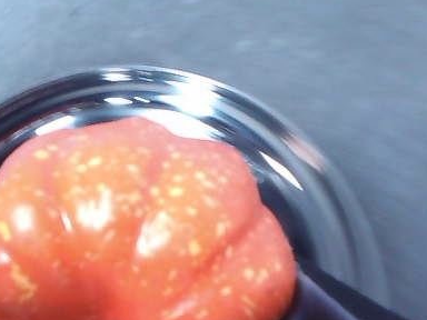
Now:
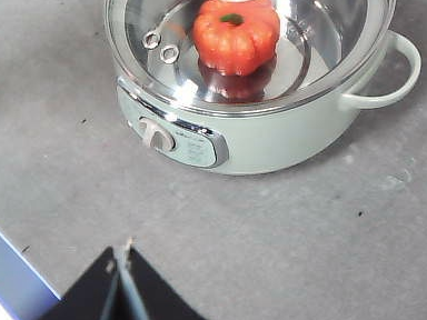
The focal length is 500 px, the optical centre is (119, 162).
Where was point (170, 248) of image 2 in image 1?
out of view
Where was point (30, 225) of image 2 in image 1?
out of view
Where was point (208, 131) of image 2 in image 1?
out of view
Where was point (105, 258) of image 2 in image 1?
on the gripper
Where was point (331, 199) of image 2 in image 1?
out of view
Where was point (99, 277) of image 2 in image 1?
on the gripper
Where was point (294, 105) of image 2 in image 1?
out of view
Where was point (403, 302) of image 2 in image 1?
out of view
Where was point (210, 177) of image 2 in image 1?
out of view
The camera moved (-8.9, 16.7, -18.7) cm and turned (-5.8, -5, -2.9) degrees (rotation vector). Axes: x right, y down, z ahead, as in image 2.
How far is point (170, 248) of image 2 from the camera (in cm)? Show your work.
In image 1: out of view, so can't triangulate
Estimated depth: about 49.0 cm
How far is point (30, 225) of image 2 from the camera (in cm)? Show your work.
In image 1: out of view, so can't triangulate
Estimated depth: about 53.0 cm
